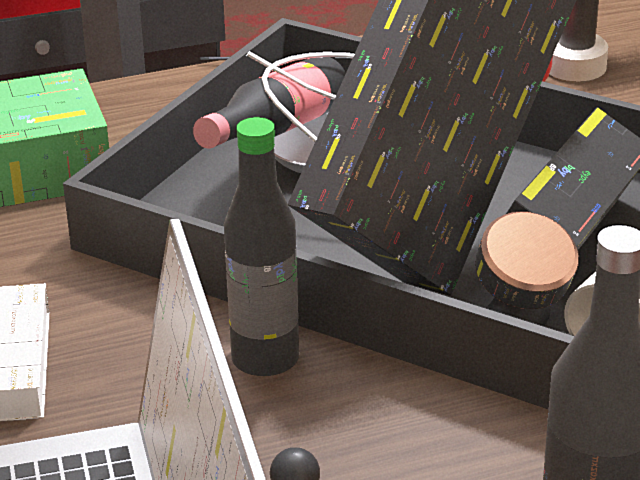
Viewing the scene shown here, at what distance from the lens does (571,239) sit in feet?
4.687

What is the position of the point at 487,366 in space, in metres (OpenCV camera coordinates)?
(0.142, 0.107, 1.394)

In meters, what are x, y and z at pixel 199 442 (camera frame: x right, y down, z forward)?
(-0.084, 0.141, 1.150)

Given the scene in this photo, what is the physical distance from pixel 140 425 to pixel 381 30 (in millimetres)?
397

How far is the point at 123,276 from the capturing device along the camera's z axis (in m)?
1.556

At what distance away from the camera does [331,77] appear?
5.570 feet

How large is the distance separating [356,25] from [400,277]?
2453mm

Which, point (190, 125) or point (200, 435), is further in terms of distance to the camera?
point (190, 125)

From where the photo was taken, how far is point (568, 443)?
111.6 centimetres

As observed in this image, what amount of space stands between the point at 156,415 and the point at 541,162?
59.5cm

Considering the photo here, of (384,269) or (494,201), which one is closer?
(384,269)

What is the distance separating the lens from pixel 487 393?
140.2 centimetres

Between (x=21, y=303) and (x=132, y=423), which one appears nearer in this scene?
(x=132, y=423)

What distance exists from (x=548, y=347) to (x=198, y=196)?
0.462 metres

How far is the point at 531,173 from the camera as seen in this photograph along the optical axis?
1693 mm

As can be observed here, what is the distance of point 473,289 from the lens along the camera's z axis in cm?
152.4

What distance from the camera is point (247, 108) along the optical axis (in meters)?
1.585

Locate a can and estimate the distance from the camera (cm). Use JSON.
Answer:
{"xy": [526, 260], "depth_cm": 140.6}
